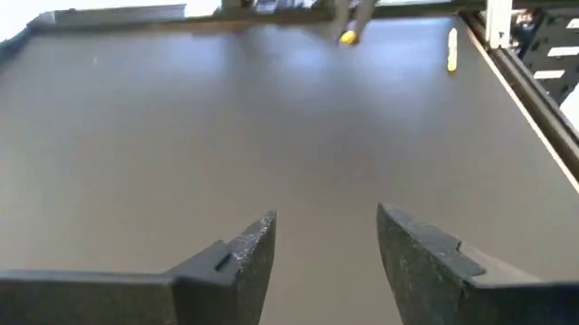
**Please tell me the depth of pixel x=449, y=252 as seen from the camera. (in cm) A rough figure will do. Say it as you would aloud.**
Six centimetres

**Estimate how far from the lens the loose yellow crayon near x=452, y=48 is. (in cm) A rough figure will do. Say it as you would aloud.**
Thirty-seven centimetres

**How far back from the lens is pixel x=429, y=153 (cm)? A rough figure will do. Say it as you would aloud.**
Twenty-seven centimetres

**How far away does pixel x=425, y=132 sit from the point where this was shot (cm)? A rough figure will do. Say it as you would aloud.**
Twenty-nine centimetres

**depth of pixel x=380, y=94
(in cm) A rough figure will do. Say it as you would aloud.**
Thirty-three centimetres

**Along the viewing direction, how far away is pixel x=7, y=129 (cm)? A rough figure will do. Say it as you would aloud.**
Thirty-five centimetres

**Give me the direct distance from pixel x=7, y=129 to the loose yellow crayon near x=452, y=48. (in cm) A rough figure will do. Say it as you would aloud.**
Fifty-five centimetres

